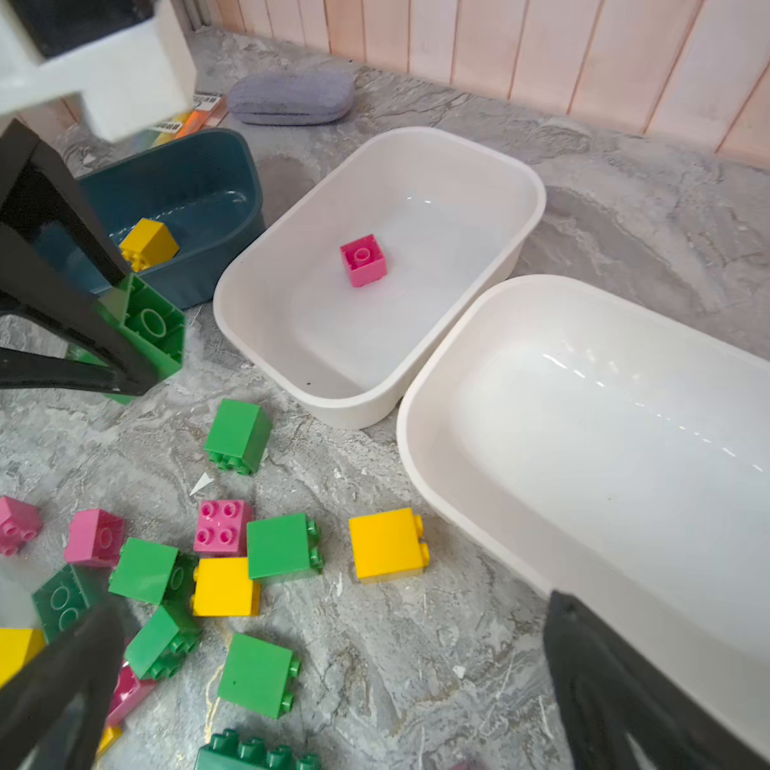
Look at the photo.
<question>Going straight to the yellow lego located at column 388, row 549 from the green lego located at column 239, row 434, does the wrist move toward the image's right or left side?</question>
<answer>right</answer>
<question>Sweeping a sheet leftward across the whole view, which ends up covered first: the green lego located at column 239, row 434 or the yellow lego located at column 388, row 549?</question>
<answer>the yellow lego</answer>
